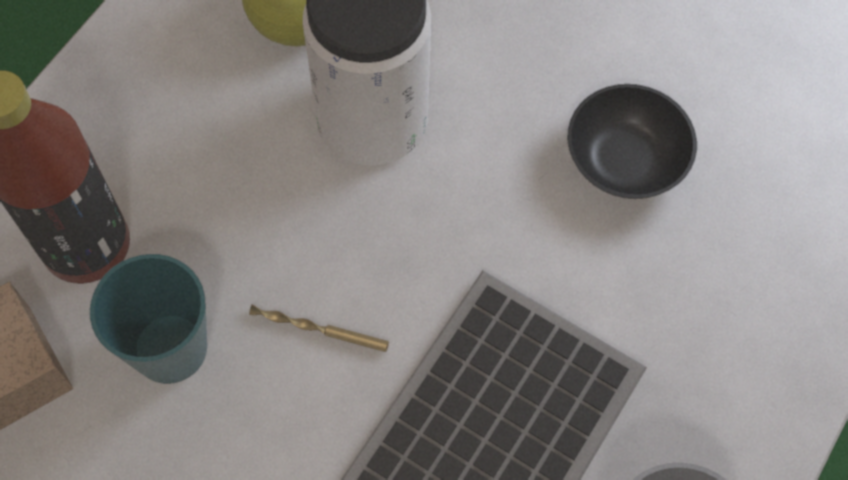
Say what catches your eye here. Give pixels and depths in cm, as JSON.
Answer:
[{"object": "cup", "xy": [152, 317], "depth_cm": 83.1}]

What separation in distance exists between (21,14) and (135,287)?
102.7 cm

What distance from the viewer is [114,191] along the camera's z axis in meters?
0.879

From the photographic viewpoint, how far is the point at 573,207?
87.8cm

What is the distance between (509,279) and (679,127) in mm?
169

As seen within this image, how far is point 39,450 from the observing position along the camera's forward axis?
0.801m

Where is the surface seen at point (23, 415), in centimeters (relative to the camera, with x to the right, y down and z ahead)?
(-26.5, 11.6, 80.7)

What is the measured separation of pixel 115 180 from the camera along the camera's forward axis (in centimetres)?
88.2

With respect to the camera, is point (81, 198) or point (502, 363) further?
point (502, 363)

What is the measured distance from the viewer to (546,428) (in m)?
0.794

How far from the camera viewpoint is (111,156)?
890 millimetres

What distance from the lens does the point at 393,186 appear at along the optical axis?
2.898ft

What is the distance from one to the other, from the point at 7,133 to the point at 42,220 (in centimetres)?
7.9

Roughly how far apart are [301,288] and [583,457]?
0.225 metres

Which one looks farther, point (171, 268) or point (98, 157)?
point (98, 157)

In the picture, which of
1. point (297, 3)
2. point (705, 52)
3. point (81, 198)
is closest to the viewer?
point (81, 198)

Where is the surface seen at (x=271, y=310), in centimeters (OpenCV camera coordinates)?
(-10.5, 4.9, 84.0)

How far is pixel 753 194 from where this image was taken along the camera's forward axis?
88.5 cm
